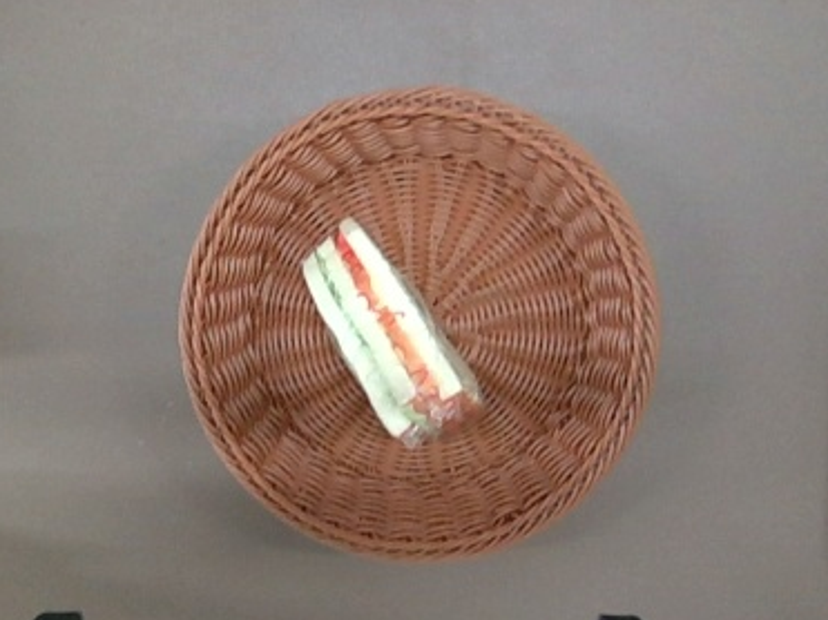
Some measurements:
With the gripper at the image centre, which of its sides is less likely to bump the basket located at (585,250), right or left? left
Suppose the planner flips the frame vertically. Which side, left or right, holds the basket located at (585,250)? right
